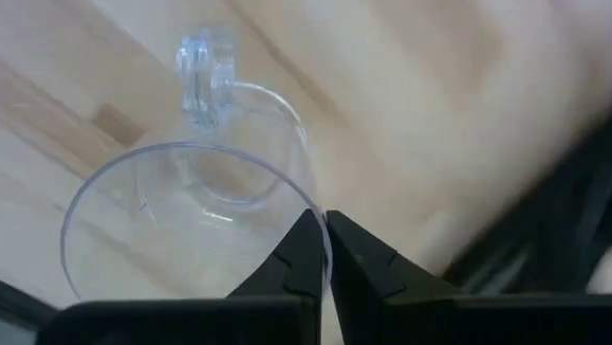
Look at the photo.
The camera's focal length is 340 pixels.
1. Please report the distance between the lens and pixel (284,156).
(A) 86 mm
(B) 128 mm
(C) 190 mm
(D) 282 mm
(C) 190 mm
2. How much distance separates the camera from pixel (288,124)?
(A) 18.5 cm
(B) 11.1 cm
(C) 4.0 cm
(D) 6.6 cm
(A) 18.5 cm
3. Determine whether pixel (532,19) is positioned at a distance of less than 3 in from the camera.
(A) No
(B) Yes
(A) No
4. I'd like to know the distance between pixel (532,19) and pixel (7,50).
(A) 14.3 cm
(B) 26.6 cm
(B) 26.6 cm
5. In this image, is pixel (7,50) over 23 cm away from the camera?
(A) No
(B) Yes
(A) No
